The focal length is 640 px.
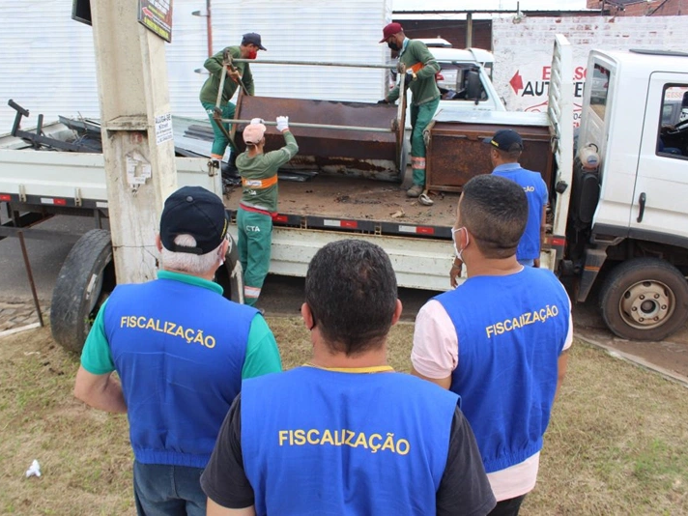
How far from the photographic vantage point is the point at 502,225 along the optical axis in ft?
6.96

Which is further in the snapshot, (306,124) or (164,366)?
(306,124)

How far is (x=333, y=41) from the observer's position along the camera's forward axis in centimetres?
981

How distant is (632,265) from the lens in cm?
536

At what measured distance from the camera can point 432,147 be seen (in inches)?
227

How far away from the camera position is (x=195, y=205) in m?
2.07

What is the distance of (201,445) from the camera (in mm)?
2023

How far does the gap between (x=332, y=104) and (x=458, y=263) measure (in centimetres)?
325

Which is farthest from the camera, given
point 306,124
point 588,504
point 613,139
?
point 306,124

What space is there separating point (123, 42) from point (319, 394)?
3.55m

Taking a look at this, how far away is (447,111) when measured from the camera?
6673mm

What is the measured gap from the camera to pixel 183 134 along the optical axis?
23.6 feet

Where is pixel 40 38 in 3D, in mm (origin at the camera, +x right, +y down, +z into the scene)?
(-4991, -3611, 10504)

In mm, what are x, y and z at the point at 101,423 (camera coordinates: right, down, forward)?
(-1517, 1038, 4013)

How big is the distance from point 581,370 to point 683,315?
1.23 meters

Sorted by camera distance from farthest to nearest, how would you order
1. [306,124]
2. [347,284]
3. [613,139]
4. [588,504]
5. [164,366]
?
[306,124] → [613,139] → [588,504] → [164,366] → [347,284]

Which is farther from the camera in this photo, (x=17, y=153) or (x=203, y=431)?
(x=17, y=153)

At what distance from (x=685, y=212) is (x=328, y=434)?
4642 millimetres

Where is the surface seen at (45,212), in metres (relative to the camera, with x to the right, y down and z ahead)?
(-2.97, -0.46, 6.37)

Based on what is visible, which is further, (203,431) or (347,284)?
(203,431)

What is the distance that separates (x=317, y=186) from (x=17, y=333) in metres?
3.00

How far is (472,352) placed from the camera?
1961 millimetres

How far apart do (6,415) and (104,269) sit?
132 centimetres
